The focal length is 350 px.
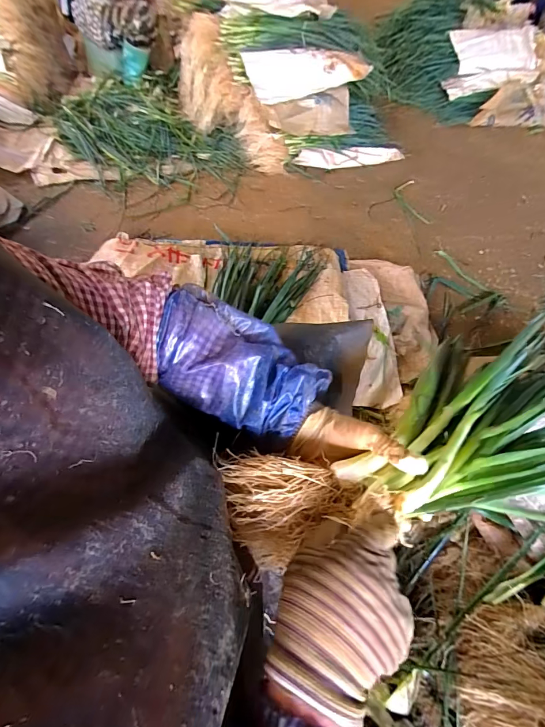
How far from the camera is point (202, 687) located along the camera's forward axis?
187mm

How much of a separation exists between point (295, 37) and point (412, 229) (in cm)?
99.4

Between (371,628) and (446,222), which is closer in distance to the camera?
(371,628)

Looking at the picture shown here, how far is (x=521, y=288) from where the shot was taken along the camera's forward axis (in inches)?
49.57

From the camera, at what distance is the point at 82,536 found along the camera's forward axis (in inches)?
7.40

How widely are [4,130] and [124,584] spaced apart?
1.970 meters

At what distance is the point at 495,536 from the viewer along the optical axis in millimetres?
531

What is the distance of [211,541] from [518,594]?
0.487 meters

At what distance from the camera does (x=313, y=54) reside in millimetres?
1490

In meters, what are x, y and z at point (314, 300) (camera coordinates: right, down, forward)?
(0.133, -0.198, 1.097)

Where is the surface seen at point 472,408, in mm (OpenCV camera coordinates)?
(239, 54, 417)

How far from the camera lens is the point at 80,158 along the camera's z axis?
1.422 metres

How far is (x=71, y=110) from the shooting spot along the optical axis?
1487 mm

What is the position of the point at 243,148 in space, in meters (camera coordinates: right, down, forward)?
(-0.127, -0.957, 1.554)

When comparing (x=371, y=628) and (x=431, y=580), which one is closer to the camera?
(x=371, y=628)

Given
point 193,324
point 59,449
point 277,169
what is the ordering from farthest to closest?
point 277,169 → point 193,324 → point 59,449

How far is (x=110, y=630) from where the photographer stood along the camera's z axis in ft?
0.593

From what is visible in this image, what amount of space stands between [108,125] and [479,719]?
2.014m

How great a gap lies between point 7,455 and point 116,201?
4.517 feet

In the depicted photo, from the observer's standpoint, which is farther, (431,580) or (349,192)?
(349,192)

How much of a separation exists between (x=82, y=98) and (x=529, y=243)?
201.5cm

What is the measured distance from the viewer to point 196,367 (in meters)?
0.357

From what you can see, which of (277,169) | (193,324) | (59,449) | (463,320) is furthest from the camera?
(277,169)
